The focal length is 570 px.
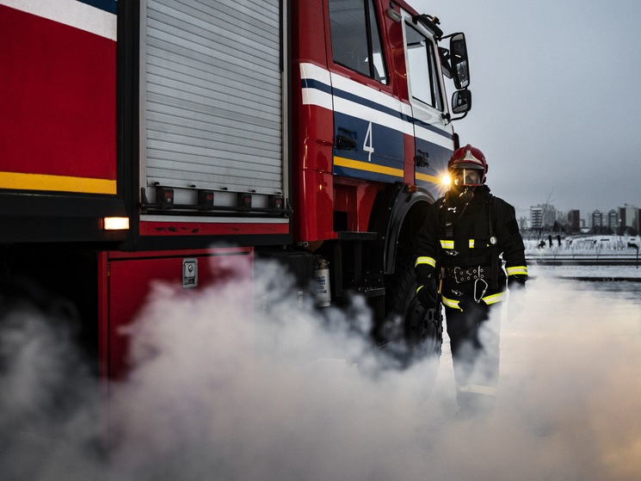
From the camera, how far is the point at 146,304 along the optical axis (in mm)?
2499

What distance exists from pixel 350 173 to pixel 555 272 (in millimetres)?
12872

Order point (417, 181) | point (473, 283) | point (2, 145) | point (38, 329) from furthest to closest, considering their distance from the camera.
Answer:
point (417, 181)
point (473, 283)
point (38, 329)
point (2, 145)

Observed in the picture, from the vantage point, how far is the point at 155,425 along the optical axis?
256 centimetres

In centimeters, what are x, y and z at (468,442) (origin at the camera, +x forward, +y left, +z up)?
(336, -87, -118)

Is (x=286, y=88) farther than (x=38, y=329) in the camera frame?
Yes

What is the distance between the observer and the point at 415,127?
465cm

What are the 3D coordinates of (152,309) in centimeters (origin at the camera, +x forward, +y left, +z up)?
(252, 74, -30)

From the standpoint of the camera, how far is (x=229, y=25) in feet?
9.71

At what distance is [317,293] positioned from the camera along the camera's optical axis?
3785mm

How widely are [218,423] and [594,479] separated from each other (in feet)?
6.22

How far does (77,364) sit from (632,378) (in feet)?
14.0

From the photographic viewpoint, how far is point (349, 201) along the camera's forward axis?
4000 mm

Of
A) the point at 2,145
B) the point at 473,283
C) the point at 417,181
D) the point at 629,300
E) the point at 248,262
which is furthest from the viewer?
the point at 629,300

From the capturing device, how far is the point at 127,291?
2.43 meters

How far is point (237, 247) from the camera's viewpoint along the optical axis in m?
2.95

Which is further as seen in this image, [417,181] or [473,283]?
[417,181]

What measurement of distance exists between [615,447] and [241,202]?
8.21 feet

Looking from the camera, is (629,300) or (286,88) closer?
(286,88)

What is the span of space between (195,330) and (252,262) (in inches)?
19.4

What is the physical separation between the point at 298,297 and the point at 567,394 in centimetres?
227

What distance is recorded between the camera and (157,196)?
8.27ft

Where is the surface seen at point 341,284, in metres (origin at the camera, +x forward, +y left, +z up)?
(3.92, -0.14, -0.30)
